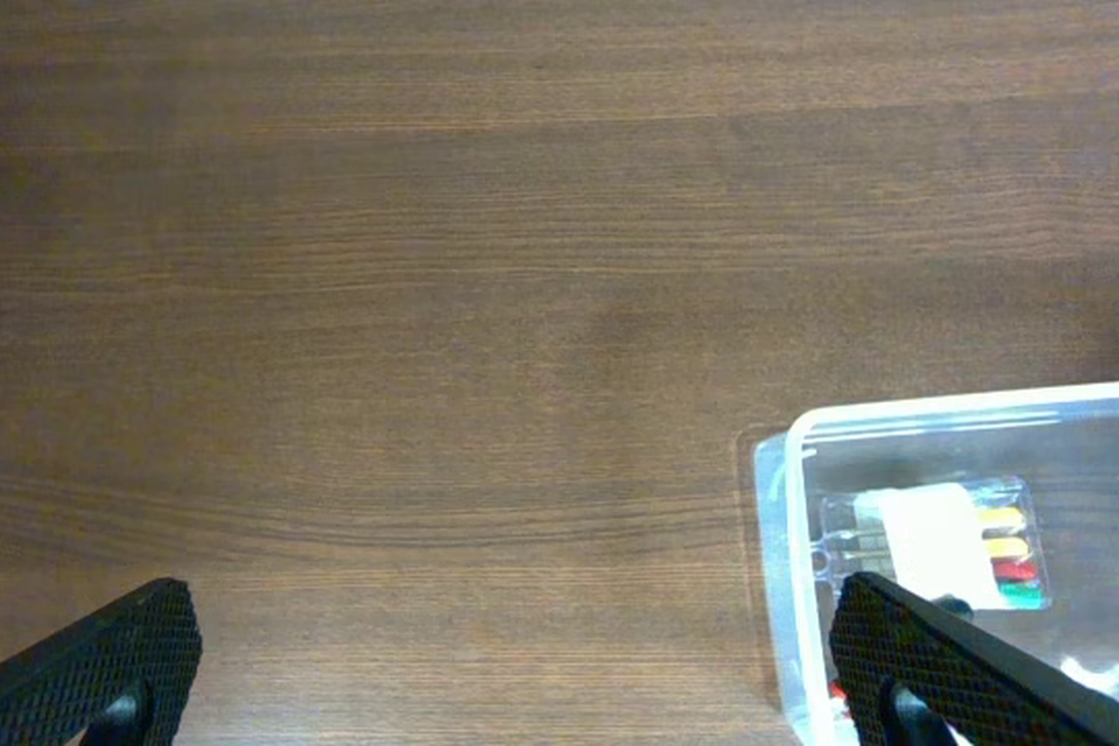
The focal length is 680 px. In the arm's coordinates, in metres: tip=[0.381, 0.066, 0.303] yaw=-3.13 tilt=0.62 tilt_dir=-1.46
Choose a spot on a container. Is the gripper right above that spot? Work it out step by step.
Container: at (1041, 465)
Where the gripper would land: (553, 517)
Gap right in the picture ≈ 0.285 m
Gap up in the picture ≈ 0.034 m
Picture right, in the arm's axes = (cos(yaw), sin(yaw)) = (cos(-3.13), sin(-3.13)) = (-1.000, -0.012)
Picture up, in the arm's axes = (-sin(yaw), cos(yaw)) = (0.012, -1.000)
Move = gap right × picture right + gap up × picture up = 0.285 × (-1.000, -0.012) + 0.034 × (0.012, -1.000) = (-0.285, -0.037) m
New position = tip + move = (0.381, 0.066) + (-0.285, -0.037) = (0.096, 0.029) m
Length of the move = √((-0.285)² + (-0.037)²) = 0.287 m
Lined up (within 0.02 m)? 0.287 ≥ 0.02, so no
